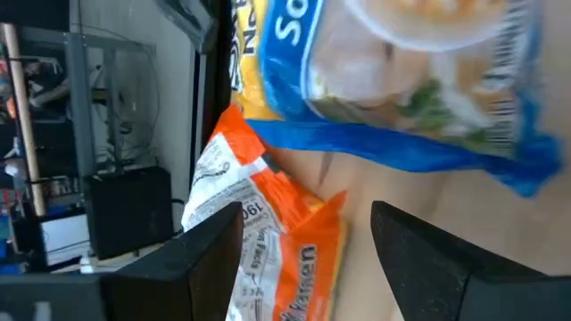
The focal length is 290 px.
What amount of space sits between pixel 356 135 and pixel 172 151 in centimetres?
222.6

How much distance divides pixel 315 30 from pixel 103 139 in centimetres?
261.4

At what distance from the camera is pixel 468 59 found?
0.066m

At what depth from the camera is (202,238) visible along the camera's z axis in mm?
73

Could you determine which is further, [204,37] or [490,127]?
[204,37]

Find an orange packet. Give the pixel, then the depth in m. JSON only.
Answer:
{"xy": [267, 250], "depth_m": 0.141}

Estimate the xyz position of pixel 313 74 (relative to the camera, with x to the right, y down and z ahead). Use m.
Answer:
(0.010, -0.027, 0.090)

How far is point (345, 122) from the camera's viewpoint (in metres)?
0.099

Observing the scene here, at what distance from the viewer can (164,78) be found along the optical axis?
207.9 centimetres

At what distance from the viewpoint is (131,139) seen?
242.2cm

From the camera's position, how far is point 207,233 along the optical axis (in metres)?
0.077

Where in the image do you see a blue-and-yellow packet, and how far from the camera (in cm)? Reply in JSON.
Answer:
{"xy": [401, 80], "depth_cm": 7.7}

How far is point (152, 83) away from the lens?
7.596 ft

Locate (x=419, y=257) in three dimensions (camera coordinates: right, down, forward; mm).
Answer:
(36, 25, 76)

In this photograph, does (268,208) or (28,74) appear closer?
(268,208)

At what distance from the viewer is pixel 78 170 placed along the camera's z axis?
80.21 inches

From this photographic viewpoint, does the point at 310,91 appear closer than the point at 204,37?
Yes

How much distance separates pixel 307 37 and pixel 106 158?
2607mm

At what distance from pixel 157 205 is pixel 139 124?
721 millimetres
